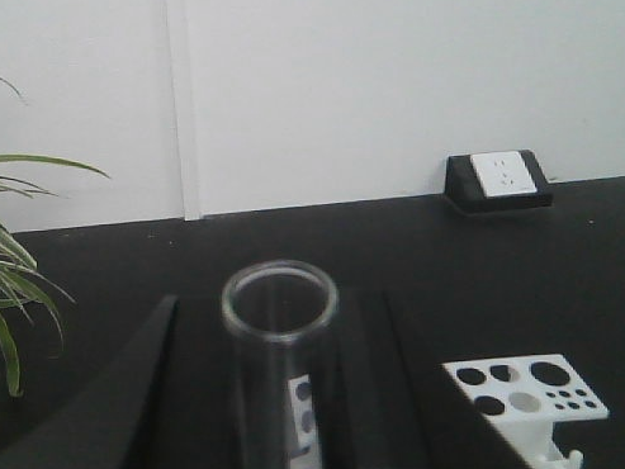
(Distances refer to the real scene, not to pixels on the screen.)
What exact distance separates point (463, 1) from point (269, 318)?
3.108 feet

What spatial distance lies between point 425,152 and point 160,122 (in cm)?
43.5

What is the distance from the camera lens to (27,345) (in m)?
0.703

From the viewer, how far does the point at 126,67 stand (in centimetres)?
87.0

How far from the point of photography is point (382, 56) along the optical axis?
3.117ft

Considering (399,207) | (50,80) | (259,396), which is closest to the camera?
(259,396)

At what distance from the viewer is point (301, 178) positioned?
1011 millimetres

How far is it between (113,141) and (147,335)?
2.854ft

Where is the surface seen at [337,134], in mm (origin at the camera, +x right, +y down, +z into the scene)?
(42, -159, 992)

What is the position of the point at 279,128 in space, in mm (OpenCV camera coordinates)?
(-51, -166, 965)

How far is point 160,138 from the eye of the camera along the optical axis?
3.046 ft

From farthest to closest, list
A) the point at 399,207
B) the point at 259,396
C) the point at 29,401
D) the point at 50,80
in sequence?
the point at 399,207 > the point at 50,80 > the point at 29,401 > the point at 259,396

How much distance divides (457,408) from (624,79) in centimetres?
113.4

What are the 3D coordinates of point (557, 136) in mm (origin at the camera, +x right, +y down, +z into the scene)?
(416, -169, 1083)

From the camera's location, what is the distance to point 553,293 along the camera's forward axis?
2.647ft

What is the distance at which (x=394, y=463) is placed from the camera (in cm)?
7.6

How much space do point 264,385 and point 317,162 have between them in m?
0.923

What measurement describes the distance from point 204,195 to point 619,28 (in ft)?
2.361

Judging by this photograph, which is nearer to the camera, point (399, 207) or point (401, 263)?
point (401, 263)

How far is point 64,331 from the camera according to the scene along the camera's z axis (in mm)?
727

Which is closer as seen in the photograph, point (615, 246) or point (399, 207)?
point (615, 246)

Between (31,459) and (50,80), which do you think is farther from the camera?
(50,80)

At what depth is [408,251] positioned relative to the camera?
35.43 inches
